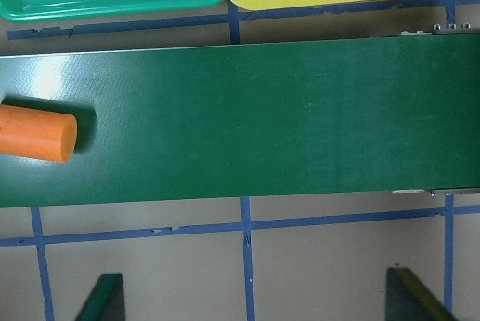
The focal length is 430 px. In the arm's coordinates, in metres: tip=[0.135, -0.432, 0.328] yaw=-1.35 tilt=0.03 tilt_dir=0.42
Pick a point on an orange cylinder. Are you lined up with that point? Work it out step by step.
Orange cylinder: at (6, 129)
Spot straight below the gripper: (234, 161)
Gap right in the picture ≈ -0.210 m
Gap up in the picture ≈ 0.038 m
Picture right, in the arm's axes = (cos(yaw), sin(yaw)) = (cos(-1.35), sin(-1.35)) = (0.219, -0.976)
Picture up, in the arm's axes = (-sin(yaw), cos(yaw)) = (0.976, 0.219)
Move = gap right × picture right + gap up × picture up = -0.210 × (0.219, -0.976) + 0.038 × (0.976, 0.219) = (-0.009, 0.213) m
New position = tip + move = (0.135, -0.432) + (-0.009, 0.213) = (0.126, -0.219) m
Length of the move = √((-0.009)² + 0.213²) = 0.213 m
Lined up (within 0.02 m)? 0.213 ≥ 0.02, so no
